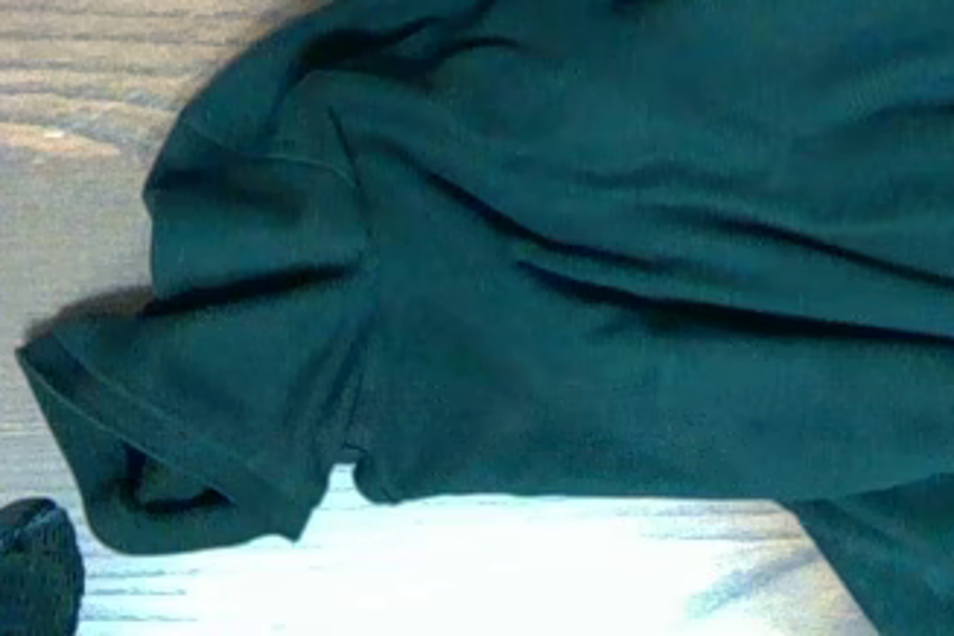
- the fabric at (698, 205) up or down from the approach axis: Down
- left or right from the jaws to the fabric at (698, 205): Right
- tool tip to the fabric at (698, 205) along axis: 11 in
